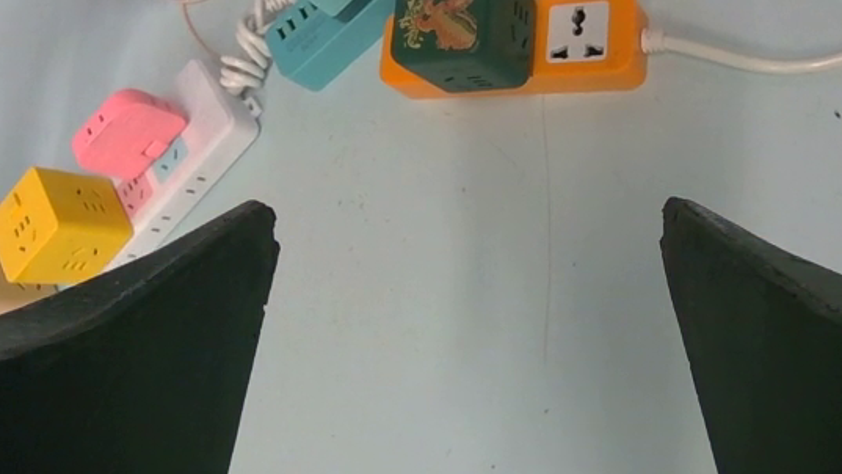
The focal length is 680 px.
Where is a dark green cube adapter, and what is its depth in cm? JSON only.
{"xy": [466, 10], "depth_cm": 33.0}
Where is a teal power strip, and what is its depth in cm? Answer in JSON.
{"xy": [319, 40], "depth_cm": 45.5}
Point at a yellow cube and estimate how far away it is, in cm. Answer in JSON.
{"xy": [60, 228], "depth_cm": 44.0}
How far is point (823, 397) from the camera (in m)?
0.083
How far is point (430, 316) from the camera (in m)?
0.401
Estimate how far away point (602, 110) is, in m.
0.383
